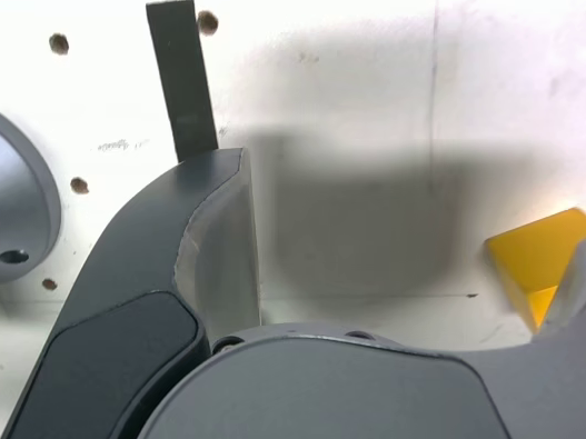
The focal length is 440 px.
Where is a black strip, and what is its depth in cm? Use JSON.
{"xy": [172, 19], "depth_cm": 17.2}
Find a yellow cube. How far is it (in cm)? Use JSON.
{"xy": [530, 253], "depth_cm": 18.4}
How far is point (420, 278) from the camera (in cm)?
21.6
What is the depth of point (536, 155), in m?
0.182
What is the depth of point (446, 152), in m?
0.185
